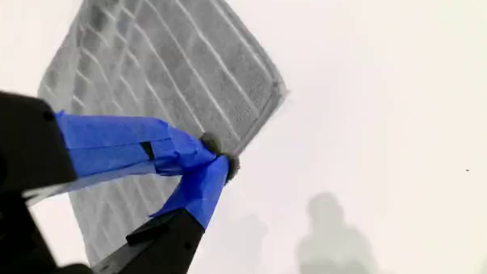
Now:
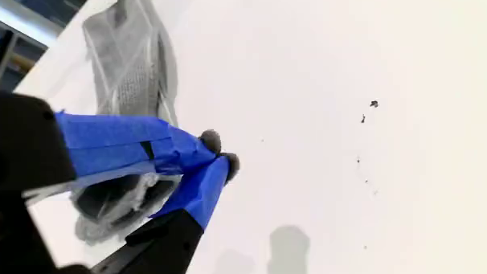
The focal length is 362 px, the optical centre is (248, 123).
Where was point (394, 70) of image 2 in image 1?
out of view
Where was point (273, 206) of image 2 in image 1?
[485, 248]
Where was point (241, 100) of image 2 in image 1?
[403, 94]
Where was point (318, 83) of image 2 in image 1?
out of view
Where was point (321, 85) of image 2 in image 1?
out of view
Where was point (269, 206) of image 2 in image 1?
[478, 247]
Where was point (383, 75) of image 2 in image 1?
out of view
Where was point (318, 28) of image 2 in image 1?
out of view
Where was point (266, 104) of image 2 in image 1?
[449, 108]
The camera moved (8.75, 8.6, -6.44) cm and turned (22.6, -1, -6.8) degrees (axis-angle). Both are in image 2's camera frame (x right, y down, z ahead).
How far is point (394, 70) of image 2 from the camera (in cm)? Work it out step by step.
In image 1: out of view, so can't triangulate
Depth by eye ≈ 18.7 cm
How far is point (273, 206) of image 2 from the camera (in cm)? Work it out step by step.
In image 1: (485, 248)
Lens distortion: small
Corrected for the turn = (485, 248) rotated by (-22.6, 1, 6.8) degrees = (533, 489)
Parallax in y = 489 − 206 = 283 px
Pixels from centre = 489 − 123 = 366 px
Depth = (focal length × move down − pixels from centre × move ahead) ÷ parallax = (362 × 8.6 − 366 × (-6.44)) ÷ 283 = (3113.2 − (-2357.04)) ÷ 283 = 5470.24 ÷ 283 = 19.3 cm
